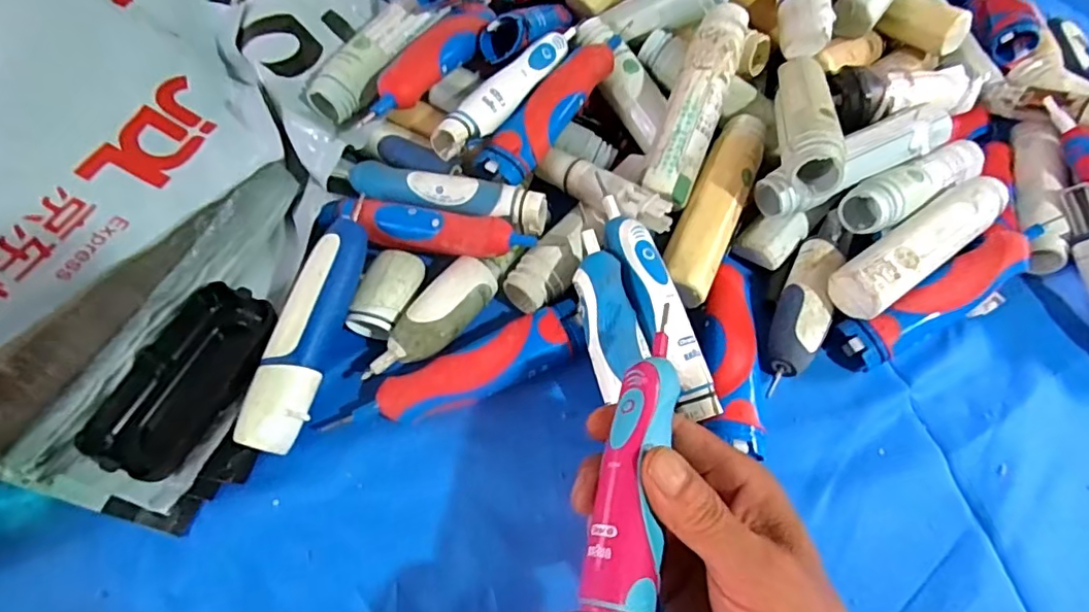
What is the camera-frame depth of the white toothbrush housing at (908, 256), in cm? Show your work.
Opposite edges: (837, 308), (1003, 182)
Actual size across the view ≈ 13.3 cm
Size in pixels = √((1003 − 837)² + (308 − 182)²) = 208 px
Focal length ≈ 590 px
Distance from the camera = focal length × actual size ÷ size in pixels = 590 × 13.3 ÷ 208 = 37.7 cm
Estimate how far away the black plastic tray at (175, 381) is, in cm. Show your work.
Opposite edges: (252, 293), (105, 469)
Actual size across the view ≈ 12.9 cm
Size in pixels = √((252 − 105)² + (469 − 293)²) = 229 px
Distance from the camera = focal length × actual size ÷ size in pixels = 590 × 12.9 ÷ 229 = 33.2 cm
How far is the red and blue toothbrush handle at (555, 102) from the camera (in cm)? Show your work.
Opposite edges: (618, 38), (489, 179)
Actual size across the view ≈ 13.0 cm
Size in pixels = √((618 − 489)² + (179 − 38)²) = 191 px
Distance from the camera = focal length × actual size ÷ size in pixels = 590 × 13.0 ÷ 191 = 40.2 cm
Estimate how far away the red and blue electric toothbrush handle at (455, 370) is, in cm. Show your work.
Opposite edges: (319, 429), (576, 315)
Actual size across the view ≈ 16.5 cm
Size in pixels = √((576 − 319)² + (429 − 315)²) = 281 px
Distance from the camera = focal length × actual size ÷ size in pixels = 590 × 16.5 ÷ 281 = 34.6 cm
